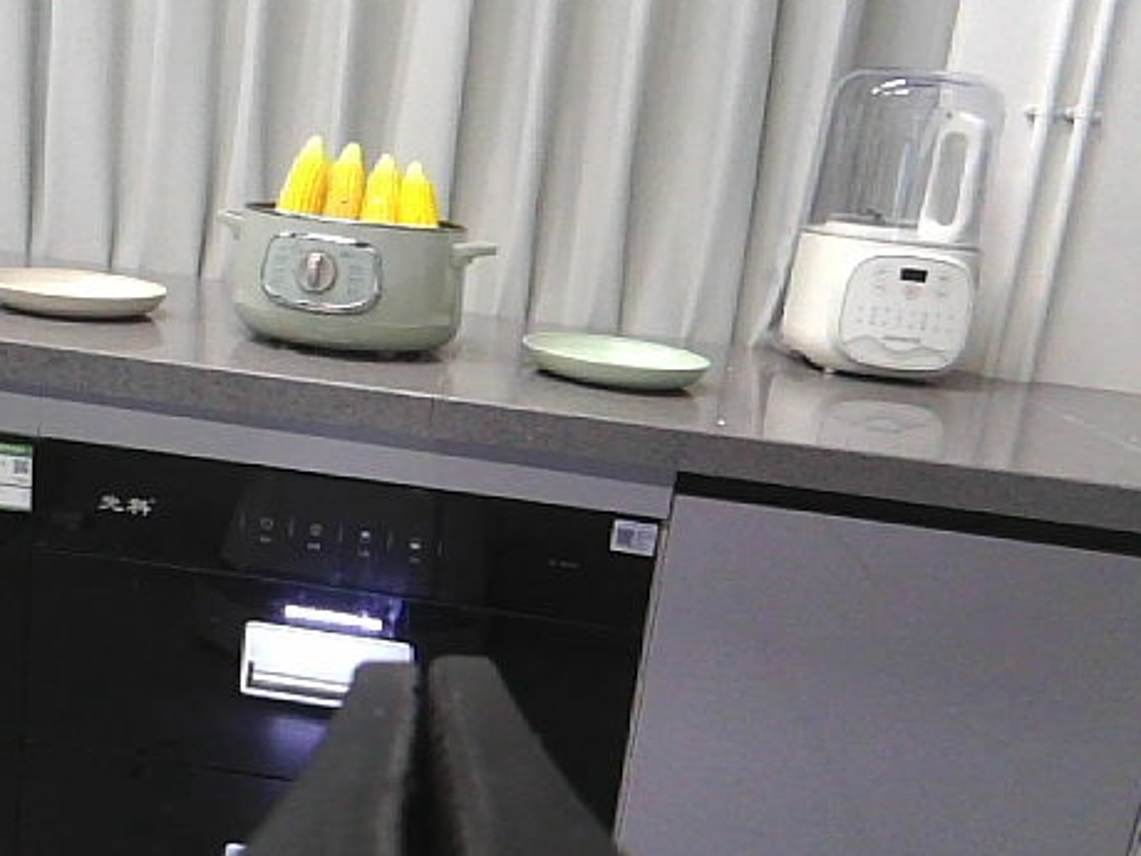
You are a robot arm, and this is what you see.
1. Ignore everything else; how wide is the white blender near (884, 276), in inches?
approx. 8.3 inches
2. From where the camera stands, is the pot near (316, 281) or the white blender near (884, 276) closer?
the pot
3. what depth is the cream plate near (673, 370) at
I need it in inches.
approx. 48.0 inches
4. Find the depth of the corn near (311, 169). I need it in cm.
approx. 133.4 centimeters
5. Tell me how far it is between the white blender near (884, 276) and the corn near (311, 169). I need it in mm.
approx. 673 millimeters
